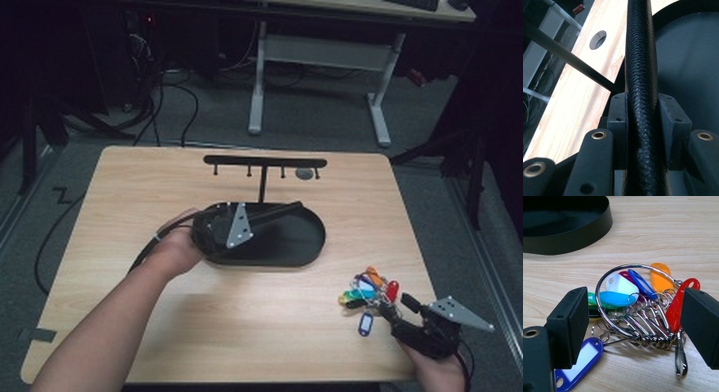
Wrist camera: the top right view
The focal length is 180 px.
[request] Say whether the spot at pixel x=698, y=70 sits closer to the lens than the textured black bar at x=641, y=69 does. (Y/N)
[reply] N.
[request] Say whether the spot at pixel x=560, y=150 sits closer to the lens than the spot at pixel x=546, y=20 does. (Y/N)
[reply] Y.
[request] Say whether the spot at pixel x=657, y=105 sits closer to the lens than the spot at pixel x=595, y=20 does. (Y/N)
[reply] Y.
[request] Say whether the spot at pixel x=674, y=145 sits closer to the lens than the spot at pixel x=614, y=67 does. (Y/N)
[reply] Y.
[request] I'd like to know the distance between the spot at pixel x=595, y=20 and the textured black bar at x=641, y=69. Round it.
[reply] Around 15 in, point to point.
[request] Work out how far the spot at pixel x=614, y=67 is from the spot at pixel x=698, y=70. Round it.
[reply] Looks like 6 in.
